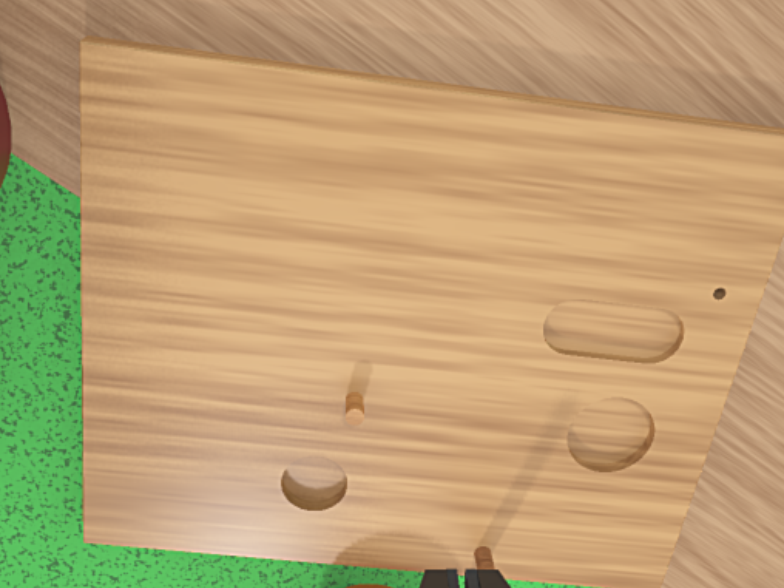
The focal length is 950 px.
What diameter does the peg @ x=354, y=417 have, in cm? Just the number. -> 0.6
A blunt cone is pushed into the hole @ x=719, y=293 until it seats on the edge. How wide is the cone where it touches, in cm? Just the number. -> 0.4
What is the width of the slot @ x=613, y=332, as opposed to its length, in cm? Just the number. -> 2.0
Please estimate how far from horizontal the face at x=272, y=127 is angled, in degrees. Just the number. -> 0
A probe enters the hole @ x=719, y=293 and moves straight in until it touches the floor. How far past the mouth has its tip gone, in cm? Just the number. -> 0.6
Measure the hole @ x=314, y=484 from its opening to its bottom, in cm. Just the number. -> 0.6
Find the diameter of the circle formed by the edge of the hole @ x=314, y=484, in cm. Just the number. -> 2.4
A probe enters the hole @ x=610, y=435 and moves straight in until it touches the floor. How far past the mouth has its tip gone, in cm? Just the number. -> 0.5
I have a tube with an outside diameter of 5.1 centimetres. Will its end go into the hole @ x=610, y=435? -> no
